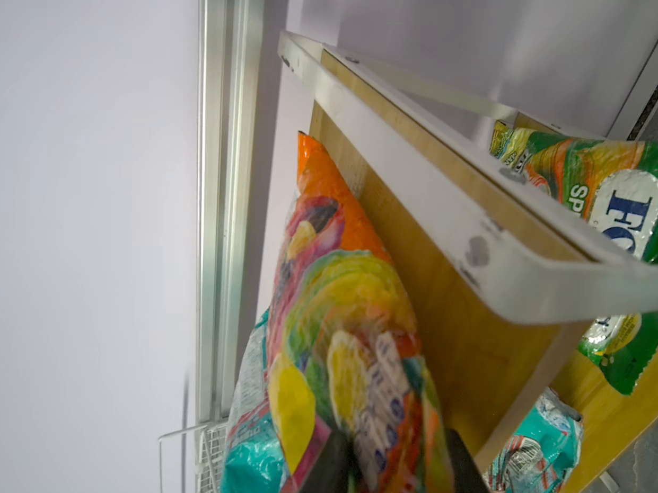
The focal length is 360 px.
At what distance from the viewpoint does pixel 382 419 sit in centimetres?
7.8

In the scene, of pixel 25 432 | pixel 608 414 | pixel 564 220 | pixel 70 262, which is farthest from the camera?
pixel 25 432

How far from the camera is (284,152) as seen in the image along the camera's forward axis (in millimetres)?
263

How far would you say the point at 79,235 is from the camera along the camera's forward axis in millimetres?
258

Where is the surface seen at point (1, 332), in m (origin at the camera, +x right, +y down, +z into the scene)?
(-0.212, 0.054, 0.279)

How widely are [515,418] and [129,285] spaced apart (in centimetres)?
27.4

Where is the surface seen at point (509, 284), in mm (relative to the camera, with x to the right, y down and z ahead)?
(30, 6, 56)

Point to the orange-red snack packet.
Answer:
[345,293]

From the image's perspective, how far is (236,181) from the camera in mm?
243

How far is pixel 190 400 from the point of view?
376mm

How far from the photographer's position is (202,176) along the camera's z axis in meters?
0.242

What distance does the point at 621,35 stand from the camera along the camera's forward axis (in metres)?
0.301

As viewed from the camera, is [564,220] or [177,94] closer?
[564,220]

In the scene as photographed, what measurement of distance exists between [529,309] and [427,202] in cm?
3.0

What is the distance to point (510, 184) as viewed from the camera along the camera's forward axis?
0.085m

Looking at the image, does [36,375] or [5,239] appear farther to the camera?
[36,375]

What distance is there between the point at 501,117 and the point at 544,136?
0.055m

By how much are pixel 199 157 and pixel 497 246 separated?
22.0 cm
